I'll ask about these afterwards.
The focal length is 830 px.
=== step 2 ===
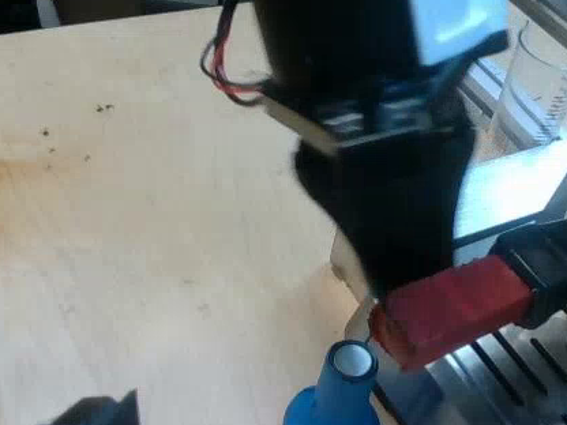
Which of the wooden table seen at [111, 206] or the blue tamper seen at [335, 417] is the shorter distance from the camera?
The blue tamper.
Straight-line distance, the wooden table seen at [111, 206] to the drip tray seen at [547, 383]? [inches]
11.2 inches.
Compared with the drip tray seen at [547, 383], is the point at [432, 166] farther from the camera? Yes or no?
No.
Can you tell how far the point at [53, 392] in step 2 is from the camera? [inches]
17.0 inches.
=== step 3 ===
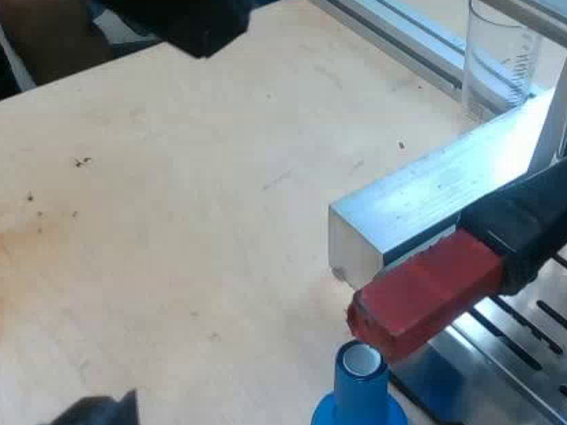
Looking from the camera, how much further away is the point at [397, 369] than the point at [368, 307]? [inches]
7.5 inches.
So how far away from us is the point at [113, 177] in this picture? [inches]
23.2 inches.
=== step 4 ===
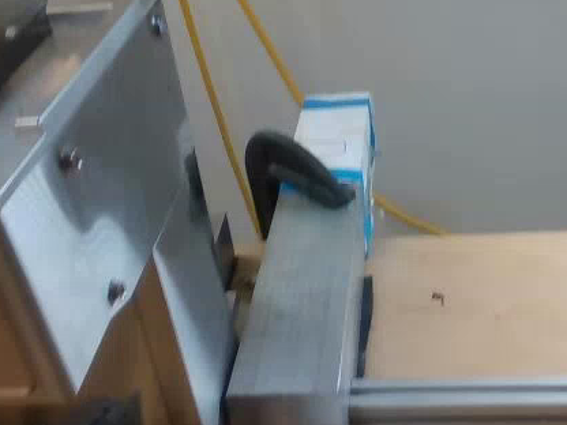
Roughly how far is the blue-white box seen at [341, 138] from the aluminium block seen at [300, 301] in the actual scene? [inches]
10.6 inches.
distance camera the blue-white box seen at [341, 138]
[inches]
33.4 inches.
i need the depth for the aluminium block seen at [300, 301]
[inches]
24.7 inches.
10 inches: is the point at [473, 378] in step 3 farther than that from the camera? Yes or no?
Yes.
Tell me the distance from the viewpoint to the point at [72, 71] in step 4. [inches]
15.0 inches.
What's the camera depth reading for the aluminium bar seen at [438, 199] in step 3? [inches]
19.1 inches.
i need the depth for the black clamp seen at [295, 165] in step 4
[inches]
30.0 inches.
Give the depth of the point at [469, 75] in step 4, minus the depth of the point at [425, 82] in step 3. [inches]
18.9 inches.
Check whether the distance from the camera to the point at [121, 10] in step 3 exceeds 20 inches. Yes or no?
No.
